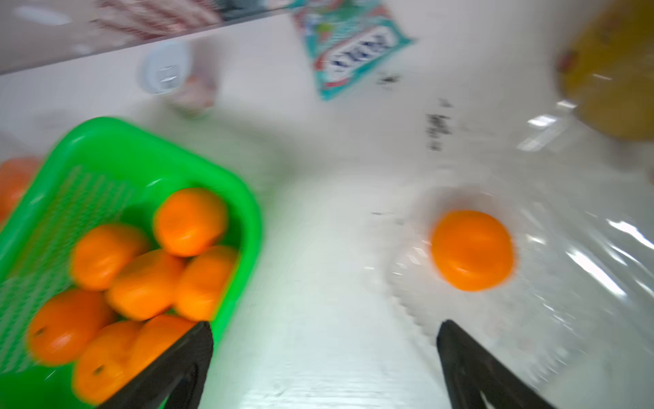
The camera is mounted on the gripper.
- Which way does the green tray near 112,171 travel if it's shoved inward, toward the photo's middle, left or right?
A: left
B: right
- B
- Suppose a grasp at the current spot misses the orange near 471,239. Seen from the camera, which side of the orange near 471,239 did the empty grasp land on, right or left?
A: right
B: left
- B
